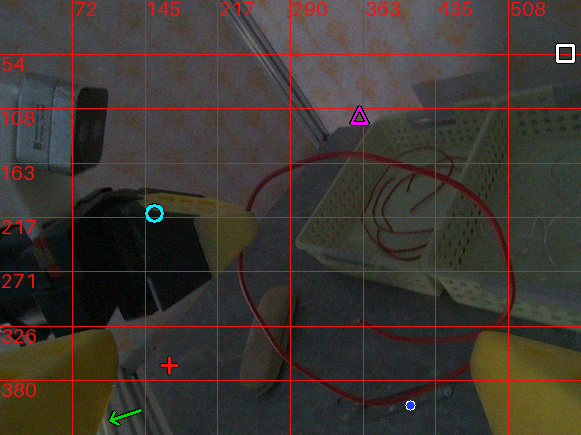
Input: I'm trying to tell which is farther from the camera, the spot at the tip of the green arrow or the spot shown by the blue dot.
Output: The spot at the tip of the green arrow
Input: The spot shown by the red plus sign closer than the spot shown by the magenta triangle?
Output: Yes
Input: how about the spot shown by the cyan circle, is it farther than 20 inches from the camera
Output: No
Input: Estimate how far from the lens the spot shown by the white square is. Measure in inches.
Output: ~18.2 inches
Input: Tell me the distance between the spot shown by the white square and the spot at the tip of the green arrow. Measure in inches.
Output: ~36.3 inches
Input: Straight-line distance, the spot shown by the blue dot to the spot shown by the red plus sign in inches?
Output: ~18.0 inches
